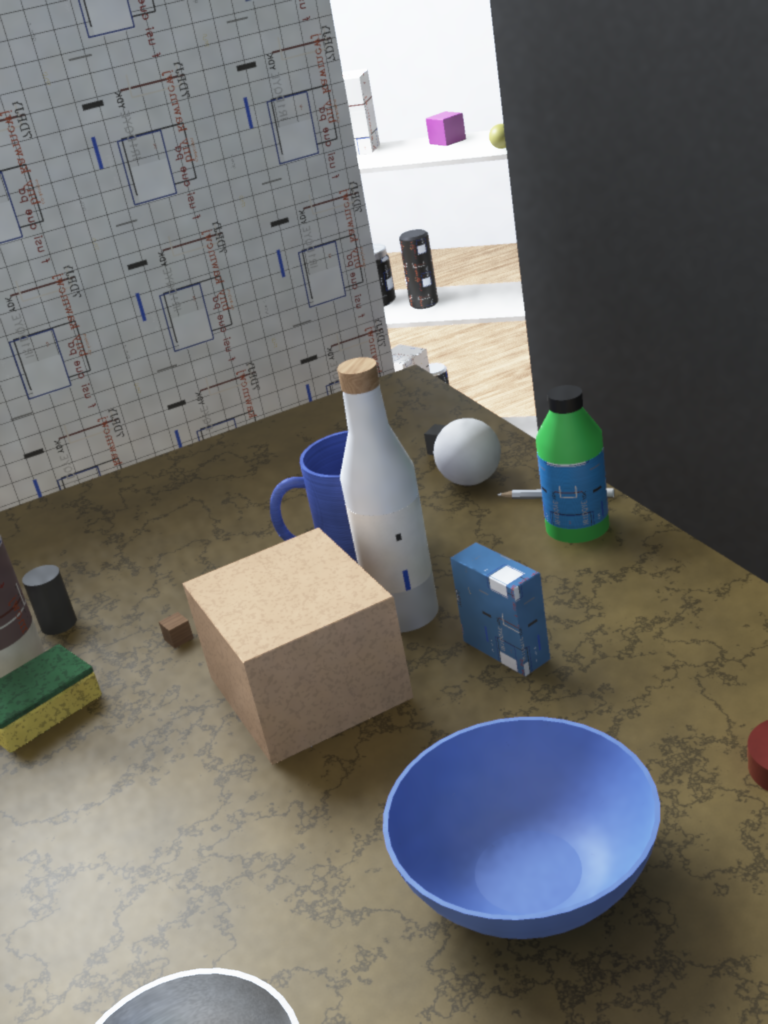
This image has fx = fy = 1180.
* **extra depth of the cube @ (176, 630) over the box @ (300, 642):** 17.8 centimetres.
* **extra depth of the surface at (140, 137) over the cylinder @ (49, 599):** 25.9 centimetres.
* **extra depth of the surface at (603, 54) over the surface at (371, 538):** 24.2 centimetres.
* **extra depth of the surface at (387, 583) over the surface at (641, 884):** 24.2 centimetres.
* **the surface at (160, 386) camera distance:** 144.0 centimetres.
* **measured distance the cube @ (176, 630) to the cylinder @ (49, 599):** 12.8 centimetres.
